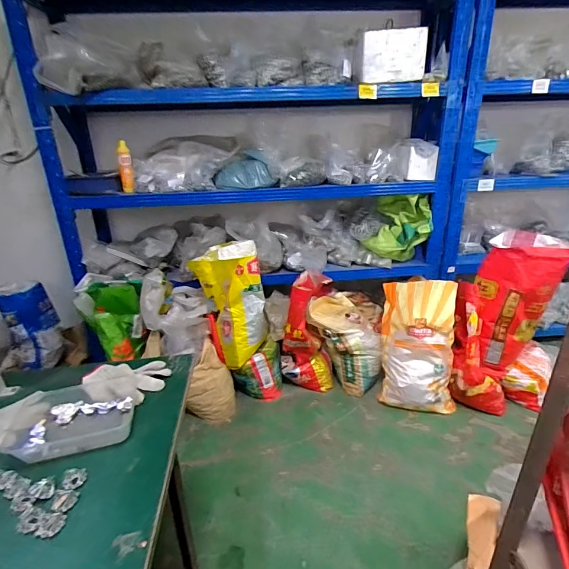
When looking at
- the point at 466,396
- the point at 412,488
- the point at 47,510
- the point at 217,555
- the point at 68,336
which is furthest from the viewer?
the point at 68,336

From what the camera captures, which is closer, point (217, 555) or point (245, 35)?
point (217, 555)

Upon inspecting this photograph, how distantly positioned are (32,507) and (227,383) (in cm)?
120.1

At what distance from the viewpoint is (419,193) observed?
1.898m

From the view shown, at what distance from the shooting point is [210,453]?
62.66 inches

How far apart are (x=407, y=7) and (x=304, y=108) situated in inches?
28.33

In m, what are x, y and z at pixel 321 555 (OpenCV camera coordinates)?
(0.122, 0.892, 1.188)

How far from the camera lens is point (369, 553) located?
1192 millimetres

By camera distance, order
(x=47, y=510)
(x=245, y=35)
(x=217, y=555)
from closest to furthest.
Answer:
(x=47, y=510) < (x=217, y=555) < (x=245, y=35)

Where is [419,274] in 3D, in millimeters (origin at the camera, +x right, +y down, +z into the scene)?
(763, -55, 2042)

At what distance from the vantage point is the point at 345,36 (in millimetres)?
1671

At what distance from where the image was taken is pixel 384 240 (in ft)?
6.589

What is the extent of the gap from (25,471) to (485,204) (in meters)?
2.425

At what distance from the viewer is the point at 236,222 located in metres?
1.851

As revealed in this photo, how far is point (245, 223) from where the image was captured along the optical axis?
73.16 inches

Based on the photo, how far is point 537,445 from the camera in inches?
21.63

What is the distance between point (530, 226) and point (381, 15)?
1517mm

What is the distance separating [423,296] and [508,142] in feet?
3.753

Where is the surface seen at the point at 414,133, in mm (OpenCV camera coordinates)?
(752, -871, 2086)

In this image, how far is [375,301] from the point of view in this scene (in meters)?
2.225

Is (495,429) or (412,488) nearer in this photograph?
(412,488)

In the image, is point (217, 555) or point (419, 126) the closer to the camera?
point (217, 555)

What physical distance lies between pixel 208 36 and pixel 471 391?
6.485 feet
